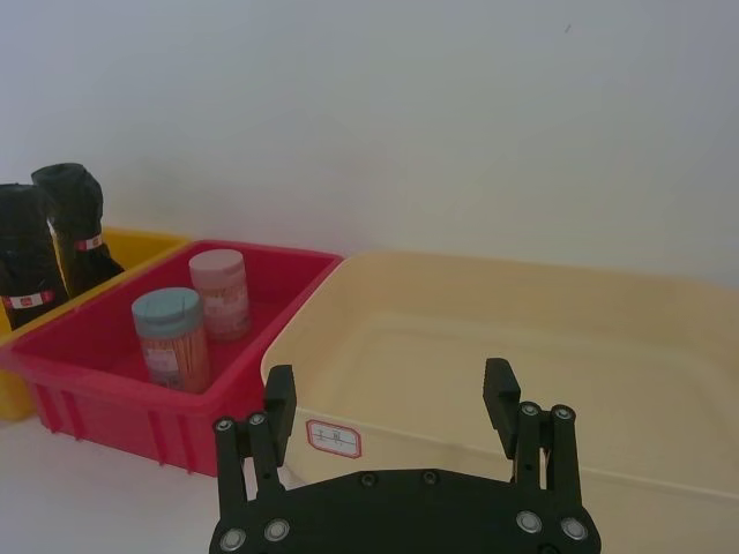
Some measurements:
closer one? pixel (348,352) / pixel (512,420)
Should be pixel (512,420).

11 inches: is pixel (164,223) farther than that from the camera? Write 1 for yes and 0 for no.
1

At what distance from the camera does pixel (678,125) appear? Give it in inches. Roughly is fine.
Roughly 14 inches.

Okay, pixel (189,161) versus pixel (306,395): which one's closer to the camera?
Pixel (306,395), by the look of it.

